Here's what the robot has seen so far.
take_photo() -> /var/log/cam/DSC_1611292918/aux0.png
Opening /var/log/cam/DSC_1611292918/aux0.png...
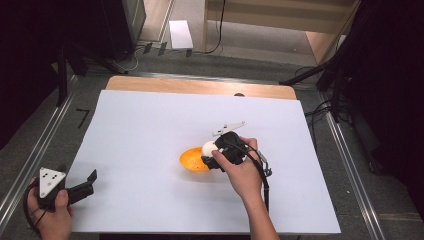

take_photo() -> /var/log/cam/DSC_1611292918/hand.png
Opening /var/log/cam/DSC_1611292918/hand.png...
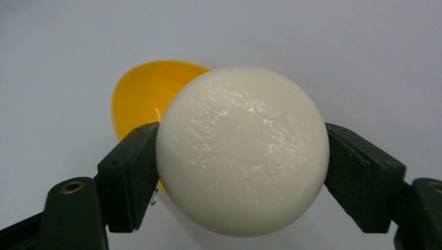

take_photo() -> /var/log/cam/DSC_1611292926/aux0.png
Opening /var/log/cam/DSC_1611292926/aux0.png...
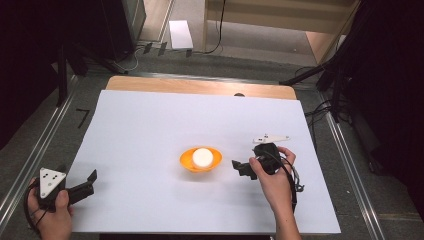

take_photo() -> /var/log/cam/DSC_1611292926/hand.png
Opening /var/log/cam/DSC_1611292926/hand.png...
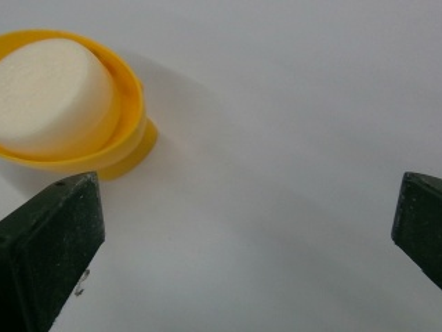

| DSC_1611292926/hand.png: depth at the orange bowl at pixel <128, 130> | 15.4 cm. |
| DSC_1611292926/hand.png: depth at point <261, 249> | 15.6 cm. |
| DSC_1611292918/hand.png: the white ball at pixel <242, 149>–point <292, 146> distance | 1.7 cm. |
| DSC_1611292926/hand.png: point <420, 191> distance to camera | 7.6 cm. |
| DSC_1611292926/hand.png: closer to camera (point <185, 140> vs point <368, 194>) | Point <368, 194>. |
